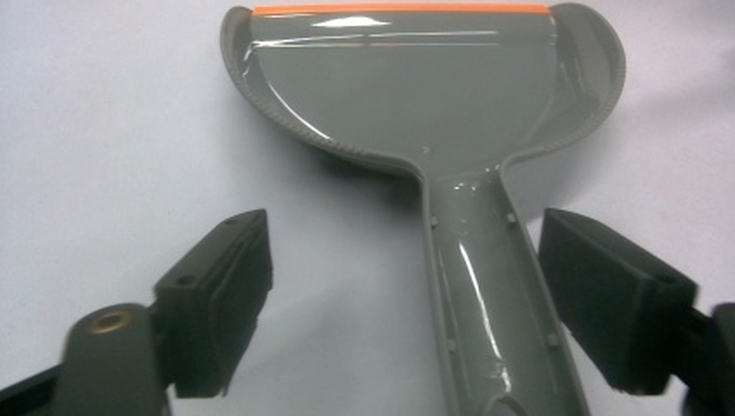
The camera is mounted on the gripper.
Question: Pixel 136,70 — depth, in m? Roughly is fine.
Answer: I'd estimate 0.20 meters.

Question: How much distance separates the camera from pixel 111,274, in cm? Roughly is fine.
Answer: 13 centimeters, roughly.

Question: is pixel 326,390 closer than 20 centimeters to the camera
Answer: Yes.

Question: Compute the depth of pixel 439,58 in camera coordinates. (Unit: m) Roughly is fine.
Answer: Somewhere near 0.19 meters.

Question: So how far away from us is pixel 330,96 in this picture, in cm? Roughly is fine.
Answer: Depth: 18 centimeters.

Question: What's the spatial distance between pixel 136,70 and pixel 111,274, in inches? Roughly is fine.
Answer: approx 5 inches

